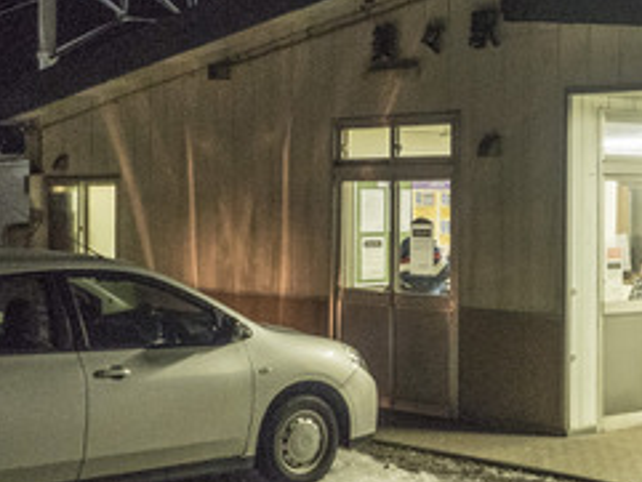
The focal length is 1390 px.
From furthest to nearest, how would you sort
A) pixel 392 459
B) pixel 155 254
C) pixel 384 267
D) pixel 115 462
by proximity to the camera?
1. pixel 155 254
2. pixel 384 267
3. pixel 392 459
4. pixel 115 462

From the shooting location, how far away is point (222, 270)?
50.9ft

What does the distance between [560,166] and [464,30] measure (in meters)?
1.69

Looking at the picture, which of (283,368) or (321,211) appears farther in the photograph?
(321,211)

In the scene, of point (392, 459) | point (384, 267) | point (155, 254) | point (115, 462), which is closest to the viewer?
point (115, 462)

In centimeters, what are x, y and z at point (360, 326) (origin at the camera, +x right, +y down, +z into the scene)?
(39, 83, 1357)

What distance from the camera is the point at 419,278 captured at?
42.5 ft

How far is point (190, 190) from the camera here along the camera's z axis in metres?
16.0

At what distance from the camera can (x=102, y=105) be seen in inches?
690

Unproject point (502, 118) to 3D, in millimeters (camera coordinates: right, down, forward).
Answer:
(1574, -1070, 12018)

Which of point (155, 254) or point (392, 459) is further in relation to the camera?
point (155, 254)

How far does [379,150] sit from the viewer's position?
1347 cm

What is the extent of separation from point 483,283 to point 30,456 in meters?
4.90

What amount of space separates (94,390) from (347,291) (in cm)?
524

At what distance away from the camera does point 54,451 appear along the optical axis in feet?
28.3

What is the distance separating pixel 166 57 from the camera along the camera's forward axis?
15537 millimetres

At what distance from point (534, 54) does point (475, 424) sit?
331cm

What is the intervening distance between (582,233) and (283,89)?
4.26 m

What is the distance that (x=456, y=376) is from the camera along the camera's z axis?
12.5 metres

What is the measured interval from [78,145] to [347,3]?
5785mm

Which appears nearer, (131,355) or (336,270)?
(131,355)

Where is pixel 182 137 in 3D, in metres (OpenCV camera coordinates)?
(-1.55, -1.18, 16.09)

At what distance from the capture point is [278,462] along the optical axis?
31.8 ft
